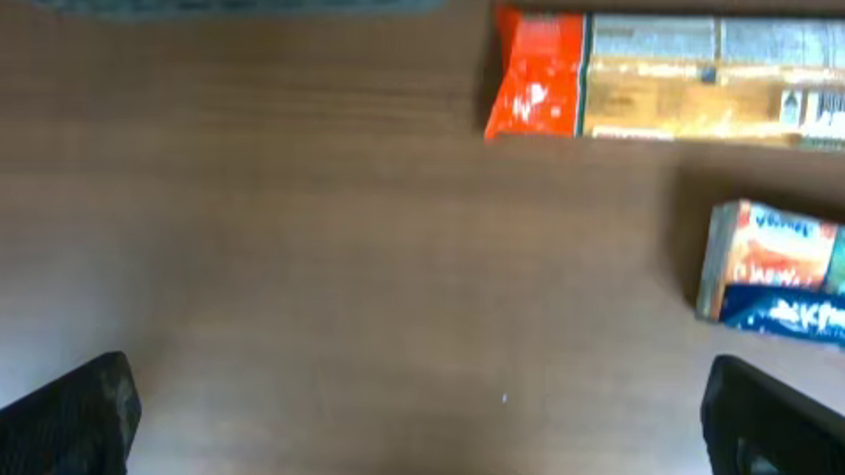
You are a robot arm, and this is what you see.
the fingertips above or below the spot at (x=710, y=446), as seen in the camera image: above
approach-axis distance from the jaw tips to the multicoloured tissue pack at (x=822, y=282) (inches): 7
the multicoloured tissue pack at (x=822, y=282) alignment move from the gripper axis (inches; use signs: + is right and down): [9, 4]
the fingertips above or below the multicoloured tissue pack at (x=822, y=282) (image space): below
